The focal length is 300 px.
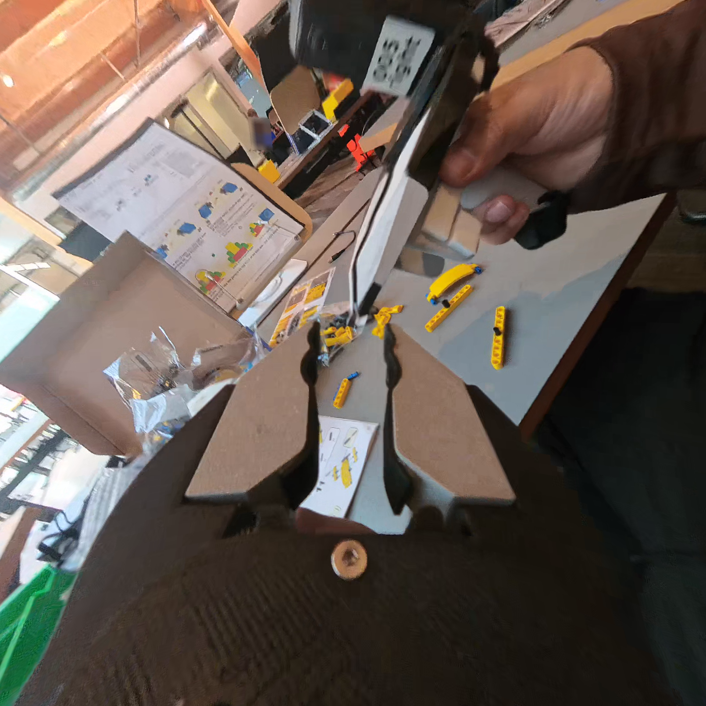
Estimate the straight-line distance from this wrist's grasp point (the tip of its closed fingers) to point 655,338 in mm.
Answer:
305

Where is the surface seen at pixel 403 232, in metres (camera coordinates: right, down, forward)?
(0.024, -0.058, 0.143)

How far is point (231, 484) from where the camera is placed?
65mm

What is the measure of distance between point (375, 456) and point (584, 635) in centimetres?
25.8

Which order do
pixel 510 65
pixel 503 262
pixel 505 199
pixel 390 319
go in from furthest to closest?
pixel 510 65 > pixel 390 319 > pixel 503 262 > pixel 505 199

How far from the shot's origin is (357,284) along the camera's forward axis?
153 mm

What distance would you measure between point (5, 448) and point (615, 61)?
2.853 metres

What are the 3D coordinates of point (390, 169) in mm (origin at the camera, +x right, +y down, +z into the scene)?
(24, -118, 191)

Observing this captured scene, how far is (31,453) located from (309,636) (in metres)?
2.583

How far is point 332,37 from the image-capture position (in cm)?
16.6

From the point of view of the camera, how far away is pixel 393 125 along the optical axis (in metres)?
0.754

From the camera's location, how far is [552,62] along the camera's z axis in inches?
6.01

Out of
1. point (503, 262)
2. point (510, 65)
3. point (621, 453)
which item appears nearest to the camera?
point (621, 453)

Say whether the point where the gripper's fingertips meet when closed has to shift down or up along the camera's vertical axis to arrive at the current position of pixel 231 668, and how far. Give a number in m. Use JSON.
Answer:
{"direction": "down", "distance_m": 0.057}

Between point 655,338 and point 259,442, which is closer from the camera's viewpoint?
point 259,442

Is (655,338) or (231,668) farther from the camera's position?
(655,338)

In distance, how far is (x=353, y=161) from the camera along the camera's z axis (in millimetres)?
4128

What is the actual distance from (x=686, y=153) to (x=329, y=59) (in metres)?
0.210

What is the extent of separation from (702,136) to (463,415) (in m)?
0.216

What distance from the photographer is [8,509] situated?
69.53 inches

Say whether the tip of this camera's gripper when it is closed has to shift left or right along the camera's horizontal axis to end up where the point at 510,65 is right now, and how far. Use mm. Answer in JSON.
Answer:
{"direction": "right", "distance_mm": 268}

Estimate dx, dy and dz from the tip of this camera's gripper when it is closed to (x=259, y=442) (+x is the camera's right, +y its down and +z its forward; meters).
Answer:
(-0.023, 0.038, -0.077)

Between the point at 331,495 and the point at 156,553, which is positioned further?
the point at 331,495

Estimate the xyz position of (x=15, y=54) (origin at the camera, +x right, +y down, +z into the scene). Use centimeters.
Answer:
(-439.3, -388.6, 385.3)

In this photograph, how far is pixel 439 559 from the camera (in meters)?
0.050

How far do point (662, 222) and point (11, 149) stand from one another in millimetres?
7820

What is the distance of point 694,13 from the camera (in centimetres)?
14.6
